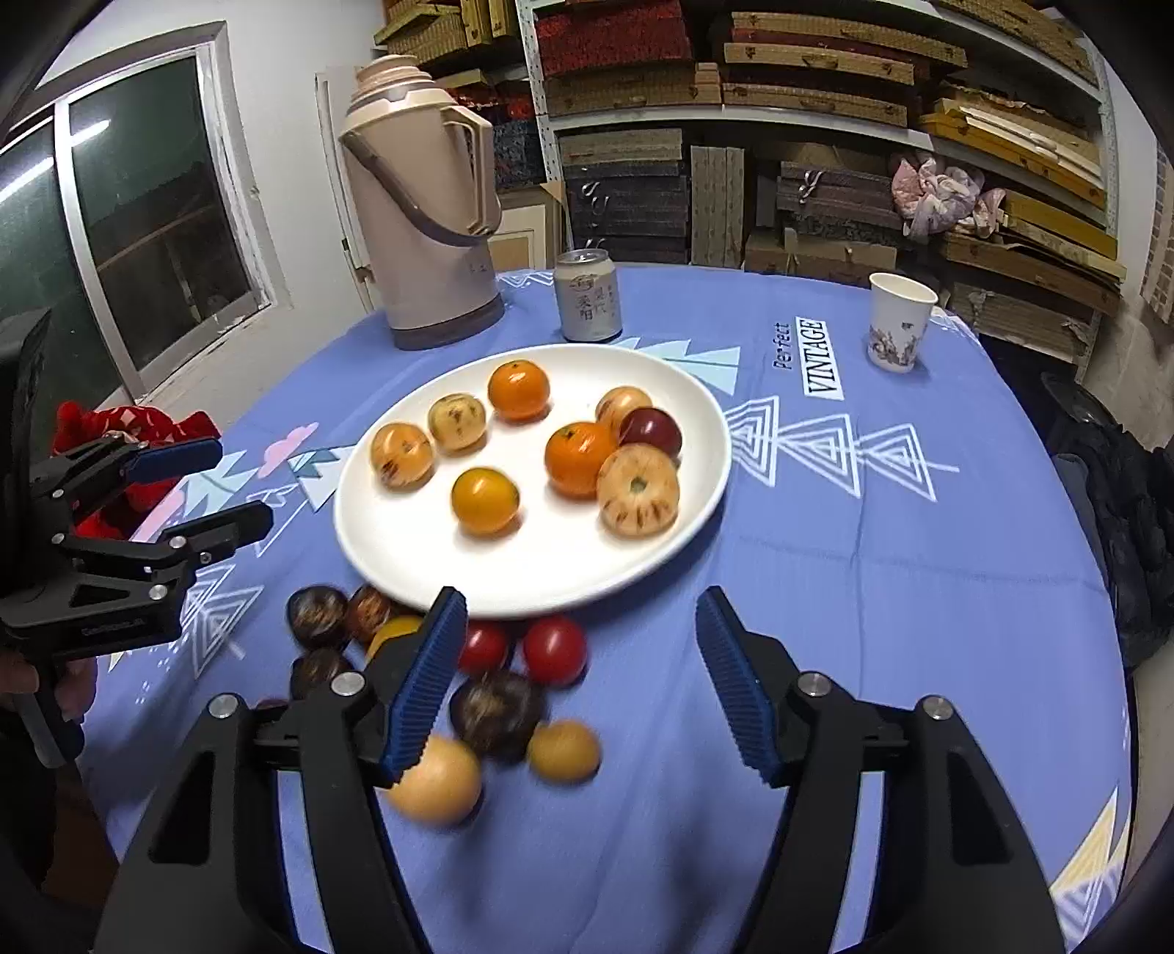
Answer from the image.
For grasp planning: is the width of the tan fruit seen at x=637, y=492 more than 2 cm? Yes
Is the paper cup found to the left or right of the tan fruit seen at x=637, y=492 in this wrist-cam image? Right
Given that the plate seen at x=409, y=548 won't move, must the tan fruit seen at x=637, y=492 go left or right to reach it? Left
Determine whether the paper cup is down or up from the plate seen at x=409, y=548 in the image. Up
